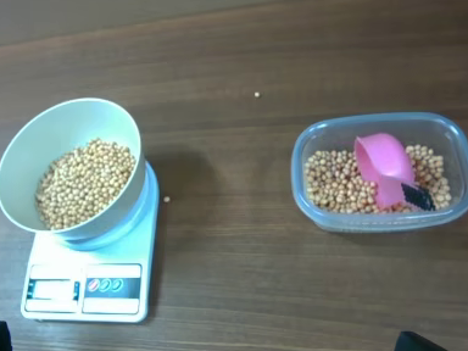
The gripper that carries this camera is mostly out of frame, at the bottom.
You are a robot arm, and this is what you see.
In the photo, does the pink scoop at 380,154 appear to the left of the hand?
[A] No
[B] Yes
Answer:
[A] No
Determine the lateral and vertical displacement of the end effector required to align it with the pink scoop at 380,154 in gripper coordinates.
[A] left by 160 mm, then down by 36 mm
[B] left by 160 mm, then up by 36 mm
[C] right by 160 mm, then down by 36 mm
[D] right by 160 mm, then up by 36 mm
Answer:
[C] right by 160 mm, then down by 36 mm
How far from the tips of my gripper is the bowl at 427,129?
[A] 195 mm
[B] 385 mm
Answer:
[B] 385 mm
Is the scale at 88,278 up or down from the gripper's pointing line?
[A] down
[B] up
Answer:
[A] down
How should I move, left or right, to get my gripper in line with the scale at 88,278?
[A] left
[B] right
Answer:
[A] left
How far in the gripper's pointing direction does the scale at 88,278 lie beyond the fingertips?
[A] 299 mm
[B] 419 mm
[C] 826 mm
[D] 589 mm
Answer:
[A] 299 mm
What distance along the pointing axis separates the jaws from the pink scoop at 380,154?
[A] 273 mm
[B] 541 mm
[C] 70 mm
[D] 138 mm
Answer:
[A] 273 mm
